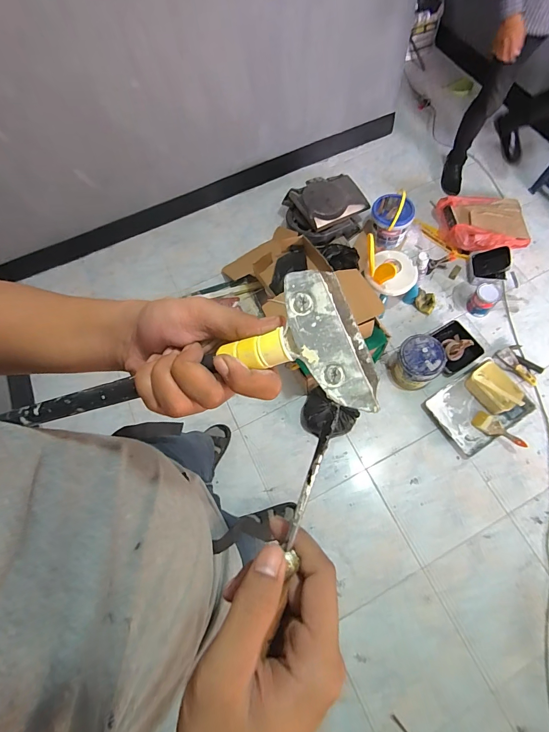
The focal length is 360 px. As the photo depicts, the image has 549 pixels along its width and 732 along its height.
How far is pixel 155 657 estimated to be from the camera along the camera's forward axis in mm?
332

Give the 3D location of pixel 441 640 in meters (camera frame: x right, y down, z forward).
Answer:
(0.632, 1.016, 1.327)

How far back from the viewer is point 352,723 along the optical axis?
50.38 inches

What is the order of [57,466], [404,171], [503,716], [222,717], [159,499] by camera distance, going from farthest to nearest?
[404,171] → [503,716] → [159,499] → [57,466] → [222,717]

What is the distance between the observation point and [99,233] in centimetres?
203.9

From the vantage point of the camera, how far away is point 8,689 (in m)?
0.191

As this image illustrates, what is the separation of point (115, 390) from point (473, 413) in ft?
5.252

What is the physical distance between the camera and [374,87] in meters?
1.984

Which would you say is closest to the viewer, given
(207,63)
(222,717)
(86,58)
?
(222,717)

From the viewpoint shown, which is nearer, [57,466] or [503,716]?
[57,466]

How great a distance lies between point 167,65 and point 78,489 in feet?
6.135

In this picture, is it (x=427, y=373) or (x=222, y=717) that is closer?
(x=222, y=717)

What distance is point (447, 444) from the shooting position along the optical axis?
5.017 feet

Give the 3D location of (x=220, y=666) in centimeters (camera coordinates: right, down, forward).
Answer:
(-2.4, 14.4, 18.2)

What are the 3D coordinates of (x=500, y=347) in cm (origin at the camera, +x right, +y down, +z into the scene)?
(110.1, -9.7, 163.3)

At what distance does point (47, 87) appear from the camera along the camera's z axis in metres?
1.476

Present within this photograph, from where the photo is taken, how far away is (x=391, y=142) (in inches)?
92.00

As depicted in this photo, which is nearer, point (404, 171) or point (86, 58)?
point (86, 58)

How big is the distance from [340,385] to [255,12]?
1960mm

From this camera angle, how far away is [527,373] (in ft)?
5.133

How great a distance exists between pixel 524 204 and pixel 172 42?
2.088 m

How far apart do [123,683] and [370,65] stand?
255.5 centimetres

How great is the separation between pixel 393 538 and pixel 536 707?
688mm
